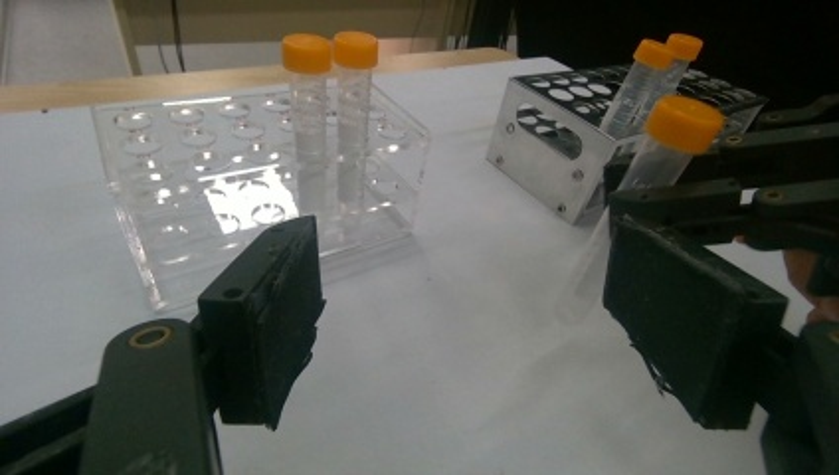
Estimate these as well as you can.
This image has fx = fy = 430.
To grasp the orange cap at (683,123), the gripper must open about 2.0 centimeters.
The orange cap at (683,123) sits 13.2 centimeters from the camera.
